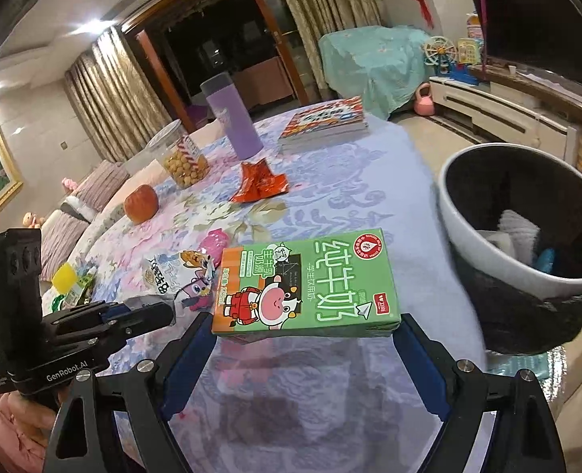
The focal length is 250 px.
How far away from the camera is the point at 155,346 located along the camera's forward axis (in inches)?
8.32

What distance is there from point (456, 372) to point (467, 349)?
0.080 meters

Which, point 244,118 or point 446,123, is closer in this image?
point 244,118

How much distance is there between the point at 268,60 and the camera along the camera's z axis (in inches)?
113.79

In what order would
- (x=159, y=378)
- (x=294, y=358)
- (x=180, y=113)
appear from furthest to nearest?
(x=180, y=113) > (x=294, y=358) > (x=159, y=378)

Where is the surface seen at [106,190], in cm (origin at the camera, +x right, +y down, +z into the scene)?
(-179.8, -46.4, 187.7)

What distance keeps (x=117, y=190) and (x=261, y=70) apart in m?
2.540

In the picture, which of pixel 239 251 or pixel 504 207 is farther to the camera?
pixel 504 207

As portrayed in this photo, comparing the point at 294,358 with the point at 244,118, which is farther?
the point at 244,118

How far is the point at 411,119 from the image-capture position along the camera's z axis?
1.534 meters

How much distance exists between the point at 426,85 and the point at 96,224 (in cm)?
260.3

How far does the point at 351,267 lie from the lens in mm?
103

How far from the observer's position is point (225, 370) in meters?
0.167

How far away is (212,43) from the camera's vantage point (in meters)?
2.566

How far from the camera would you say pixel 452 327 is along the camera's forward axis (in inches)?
4.84

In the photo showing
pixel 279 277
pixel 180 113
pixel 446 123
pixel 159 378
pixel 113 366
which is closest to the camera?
pixel 159 378

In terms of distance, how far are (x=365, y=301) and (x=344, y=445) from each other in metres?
0.092

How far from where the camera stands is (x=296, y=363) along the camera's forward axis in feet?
0.500

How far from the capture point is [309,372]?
0.473ft

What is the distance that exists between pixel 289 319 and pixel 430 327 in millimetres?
96

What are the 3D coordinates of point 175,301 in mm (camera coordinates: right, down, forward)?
(-82, 45, 157)

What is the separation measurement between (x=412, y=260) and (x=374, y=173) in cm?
14.0

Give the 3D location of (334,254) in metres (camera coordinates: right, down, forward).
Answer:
(0.019, 0.008, 0.109)
